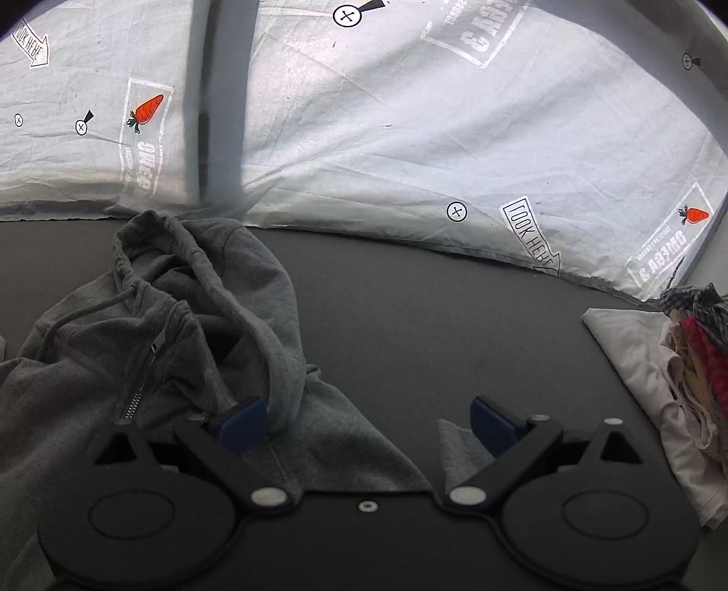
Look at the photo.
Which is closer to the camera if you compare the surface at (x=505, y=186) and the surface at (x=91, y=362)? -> The surface at (x=91, y=362).
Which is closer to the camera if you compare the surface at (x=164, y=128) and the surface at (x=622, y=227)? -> The surface at (x=164, y=128).
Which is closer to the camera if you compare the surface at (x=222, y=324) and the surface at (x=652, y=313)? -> The surface at (x=222, y=324).
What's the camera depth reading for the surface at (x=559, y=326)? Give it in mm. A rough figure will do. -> 368 mm.
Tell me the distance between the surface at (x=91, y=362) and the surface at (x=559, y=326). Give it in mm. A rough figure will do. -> 474 mm.
